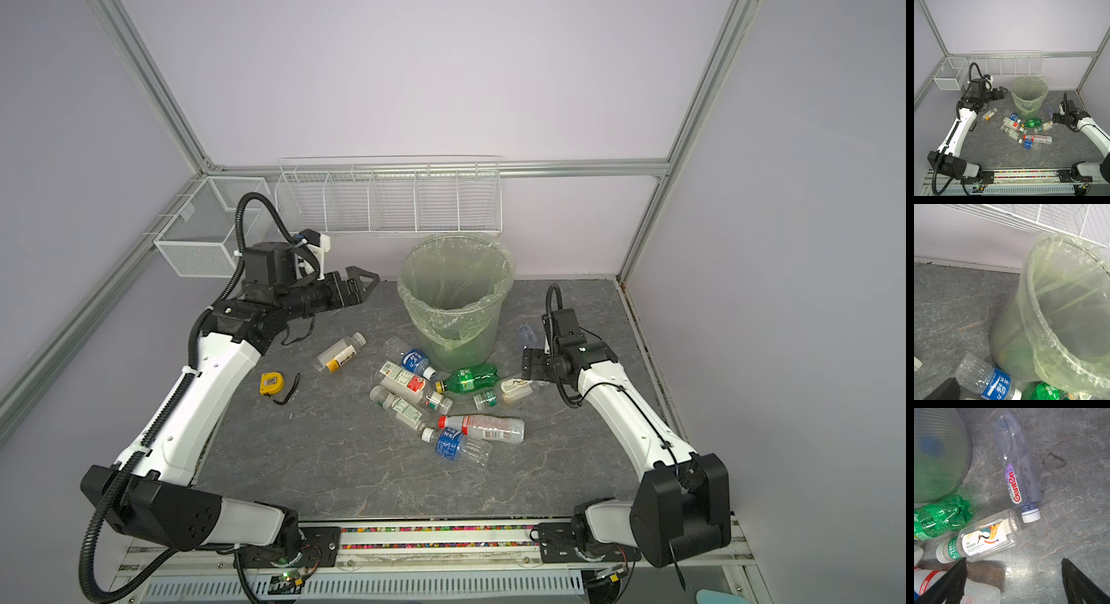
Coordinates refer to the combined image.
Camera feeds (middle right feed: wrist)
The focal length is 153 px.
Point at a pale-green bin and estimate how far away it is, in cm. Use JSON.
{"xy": [1070, 307], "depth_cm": 42.8}
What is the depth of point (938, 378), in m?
0.344
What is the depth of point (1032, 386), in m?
0.438
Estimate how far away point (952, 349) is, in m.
0.382
